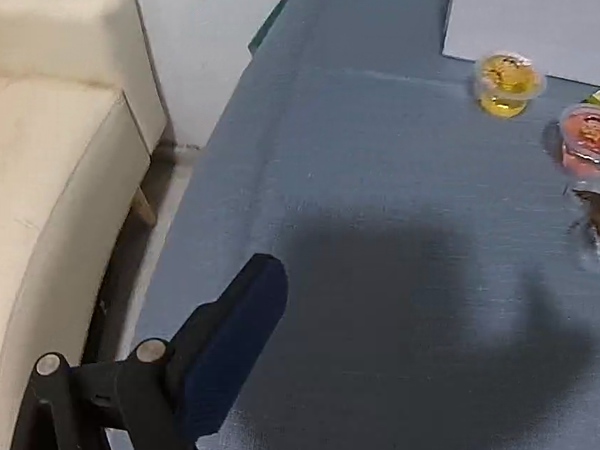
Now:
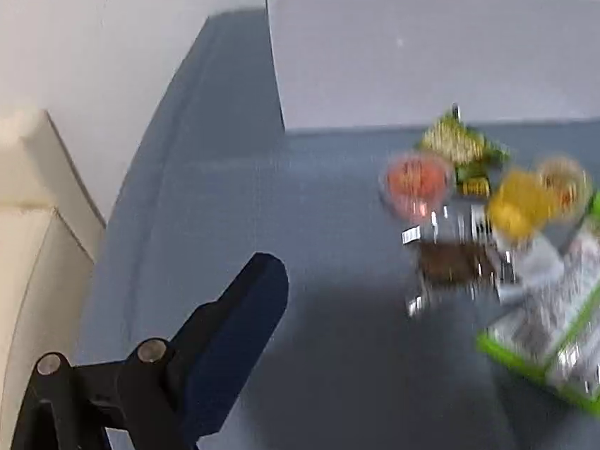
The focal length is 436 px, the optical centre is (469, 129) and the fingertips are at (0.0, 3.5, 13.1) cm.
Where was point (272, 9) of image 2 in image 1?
out of view
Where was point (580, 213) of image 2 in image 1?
out of view
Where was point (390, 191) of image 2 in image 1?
[568, 138]
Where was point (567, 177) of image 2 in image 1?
out of view
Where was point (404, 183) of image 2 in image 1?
[584, 135]
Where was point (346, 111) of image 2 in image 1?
[514, 49]
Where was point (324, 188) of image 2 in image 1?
[486, 121]
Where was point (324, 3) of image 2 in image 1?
out of view
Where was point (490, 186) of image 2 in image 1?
out of view
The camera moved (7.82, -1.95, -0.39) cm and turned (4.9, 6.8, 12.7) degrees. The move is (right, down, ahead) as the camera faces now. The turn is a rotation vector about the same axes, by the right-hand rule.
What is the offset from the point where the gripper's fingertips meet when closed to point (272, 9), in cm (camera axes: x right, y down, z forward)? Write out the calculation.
Same point in image 1: out of view, so can't triangulate
Depth ≈ 25.8 cm
Right of the camera ≈ -13.0 cm
Down from the camera ≈ -7.9 cm
Offset = (right, down, depth) - fingertips = (-13.0, -7.9, 25.8) - (0.0, 3.5, 13.1) = (-13.0, -11.4, 12.7) cm
Between the fingers? no
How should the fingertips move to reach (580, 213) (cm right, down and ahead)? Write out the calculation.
Same point in image 1: out of view, so can't triangulate
Depth ≈ 28.0 cm
Right of the camera ≈ 7.4 cm
Down from the camera ≈ 5.6 cm
Offset = (right, down, depth) - fingertips = (7.4, 5.6, 28.0) - (0.0, 3.5, 13.1) = (7.4, 2.1, 14.9) cm
Between the fingers? no
